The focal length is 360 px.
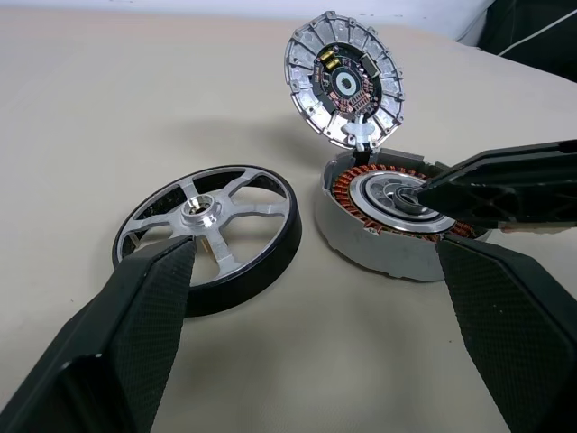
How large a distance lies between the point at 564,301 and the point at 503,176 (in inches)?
3.10

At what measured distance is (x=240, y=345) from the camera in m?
0.133

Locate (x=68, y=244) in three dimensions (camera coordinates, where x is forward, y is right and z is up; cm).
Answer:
(17.0, -10.7, -1.2)

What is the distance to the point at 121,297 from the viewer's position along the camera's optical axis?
0.214 ft

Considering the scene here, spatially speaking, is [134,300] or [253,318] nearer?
[134,300]

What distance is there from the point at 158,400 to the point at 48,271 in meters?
0.114

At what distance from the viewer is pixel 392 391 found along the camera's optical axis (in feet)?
0.411

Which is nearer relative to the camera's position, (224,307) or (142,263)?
(142,263)

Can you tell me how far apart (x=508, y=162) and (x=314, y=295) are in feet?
0.310

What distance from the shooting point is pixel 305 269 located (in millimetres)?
174

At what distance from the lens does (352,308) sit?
0.156 metres

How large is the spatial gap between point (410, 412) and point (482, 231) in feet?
0.314

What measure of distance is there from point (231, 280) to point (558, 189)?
0.385 feet

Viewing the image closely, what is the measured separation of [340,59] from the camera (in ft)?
0.740

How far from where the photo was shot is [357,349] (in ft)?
0.454

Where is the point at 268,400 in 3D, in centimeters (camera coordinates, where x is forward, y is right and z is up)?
(11.7, -0.6, -6.1)

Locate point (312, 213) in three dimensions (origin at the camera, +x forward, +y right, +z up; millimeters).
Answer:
(208, 15, 4)

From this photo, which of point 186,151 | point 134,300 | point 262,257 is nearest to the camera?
point 134,300

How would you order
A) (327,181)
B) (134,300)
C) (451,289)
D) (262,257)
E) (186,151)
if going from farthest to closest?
(186,151) → (327,181) → (262,257) → (451,289) → (134,300)

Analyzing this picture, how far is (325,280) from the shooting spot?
0.168m

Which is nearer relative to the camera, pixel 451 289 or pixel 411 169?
pixel 451 289

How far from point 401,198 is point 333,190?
1.41 inches

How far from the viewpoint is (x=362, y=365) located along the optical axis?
133 millimetres
